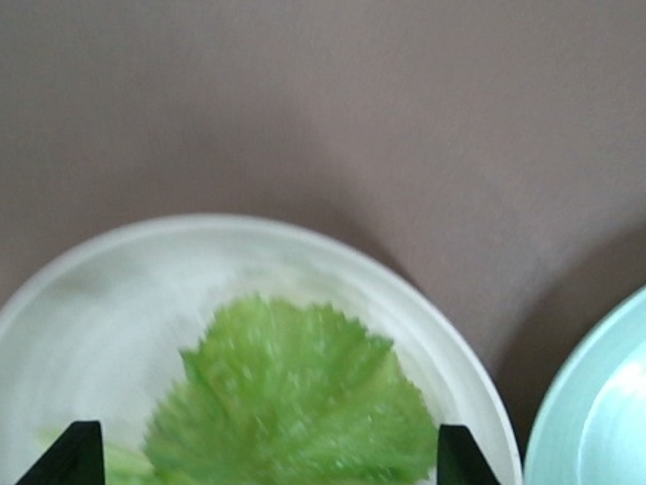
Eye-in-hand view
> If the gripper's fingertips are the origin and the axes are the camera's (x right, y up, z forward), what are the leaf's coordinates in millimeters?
(3, -9, 52)
